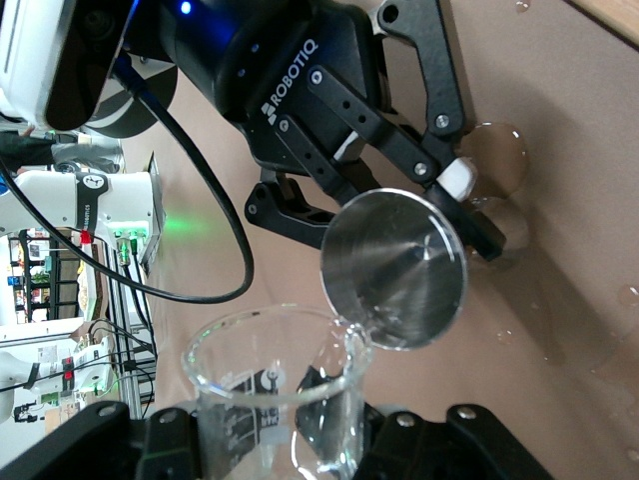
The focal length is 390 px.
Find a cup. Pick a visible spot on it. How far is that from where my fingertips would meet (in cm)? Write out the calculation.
Where the fingertips would meet: pixel (296, 382), depth ~ 16.4 cm
Cup: pixel (276, 372), depth ~ 15.1 cm
Ahead = object depth - fingertip depth = 15.1 - 16.4 = -1.3 cm
Right of the fingertips ~ -0.7 cm
Down from the fingertips ~ -0.9 cm
Total distance = sqrt(ahead**2 + right**2 + down**2) = sqrt((-1.3)**2 + (-0.7)**2 + (-0.9)**2) = 1.7 cm
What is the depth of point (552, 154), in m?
0.197
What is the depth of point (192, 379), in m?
0.123
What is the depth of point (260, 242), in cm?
45.7
